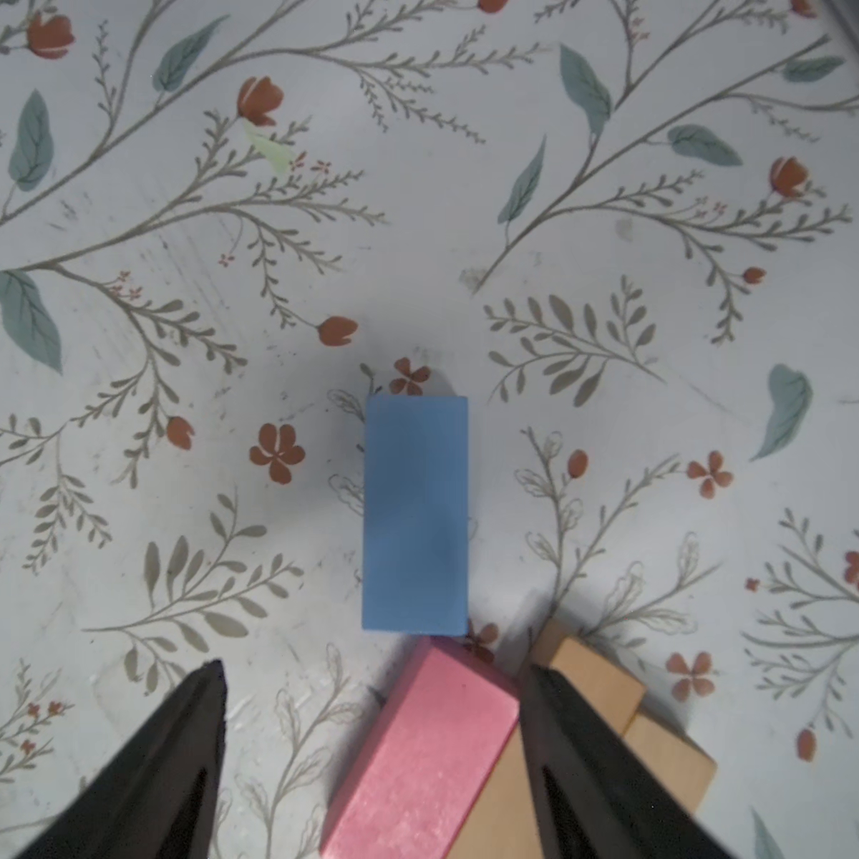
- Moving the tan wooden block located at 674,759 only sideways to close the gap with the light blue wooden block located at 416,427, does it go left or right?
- Left
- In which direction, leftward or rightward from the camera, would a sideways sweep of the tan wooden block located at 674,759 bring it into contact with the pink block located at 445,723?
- Leftward
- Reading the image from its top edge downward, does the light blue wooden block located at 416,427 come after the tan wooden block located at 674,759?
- No
